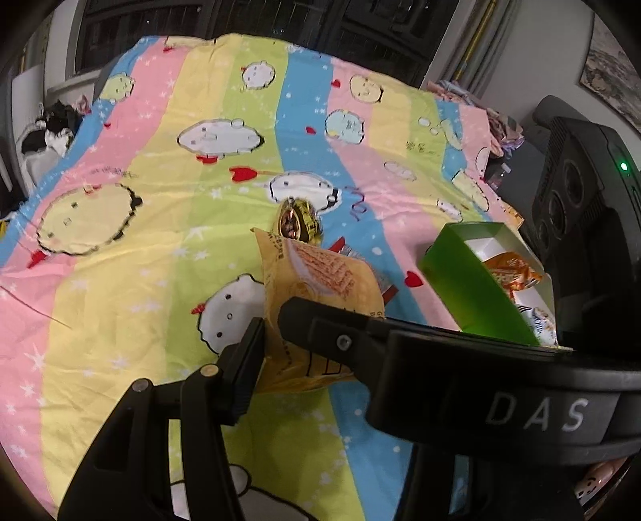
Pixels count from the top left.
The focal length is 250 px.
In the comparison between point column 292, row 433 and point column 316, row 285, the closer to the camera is point column 316, row 285.
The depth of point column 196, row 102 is 15 inches.
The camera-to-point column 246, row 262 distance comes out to 9 inches.
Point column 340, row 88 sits 19 inches from the camera.
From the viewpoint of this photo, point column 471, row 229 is 11 inches away.
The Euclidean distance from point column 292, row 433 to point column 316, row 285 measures 4 inches.
